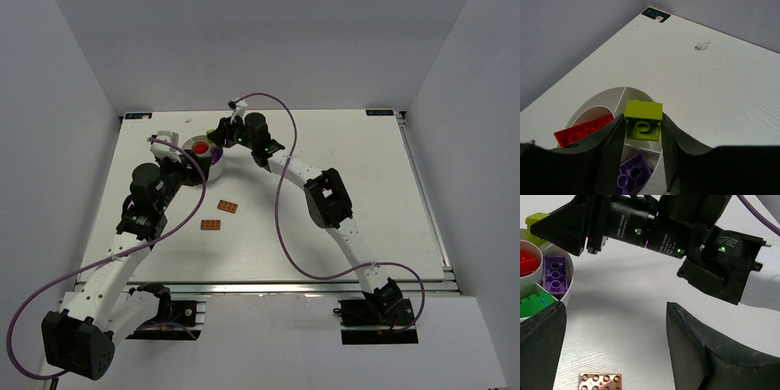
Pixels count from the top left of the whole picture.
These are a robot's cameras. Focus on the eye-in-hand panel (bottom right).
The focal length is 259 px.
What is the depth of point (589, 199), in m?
0.289
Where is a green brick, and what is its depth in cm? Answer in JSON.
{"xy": [521, 307], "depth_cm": 32.2}
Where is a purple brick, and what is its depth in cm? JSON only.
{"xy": [555, 273], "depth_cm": 37.6}
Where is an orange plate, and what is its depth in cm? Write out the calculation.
Position in the image: (600, 385)
Endpoints: (578, 384), (621, 385)
Apparent size = √((621 − 578)² + (385 − 384)²) = 43 px
Physical size ≈ 6.3 cm
Depth = focal length × physical size / apparent size = 259 × 6.3 / 43 = 37.9 cm
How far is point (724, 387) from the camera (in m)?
0.061
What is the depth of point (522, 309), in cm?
32.1
